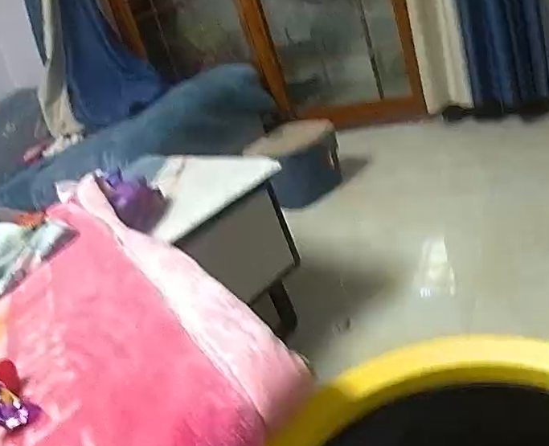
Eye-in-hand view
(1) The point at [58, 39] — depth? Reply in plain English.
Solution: In camera coordinates, the point at [58, 39] has a depth of 8ft.
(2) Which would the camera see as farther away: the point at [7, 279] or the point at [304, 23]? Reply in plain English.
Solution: Ranking the point at [7, 279] and the point at [304, 23] by depth, the farther comes out as the point at [304, 23].
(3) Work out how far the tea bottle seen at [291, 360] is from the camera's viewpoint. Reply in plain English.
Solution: This photo doesn't show any tea bottle.
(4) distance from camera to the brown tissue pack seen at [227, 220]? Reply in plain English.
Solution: I can't answer that: there isn't a brown tissue pack in the photo.
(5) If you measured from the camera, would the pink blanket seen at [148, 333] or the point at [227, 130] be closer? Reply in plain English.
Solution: Looking at the pink blanket seen at [148, 333] and the point at [227, 130], the camera sits closer to the pink blanket seen at [148, 333].
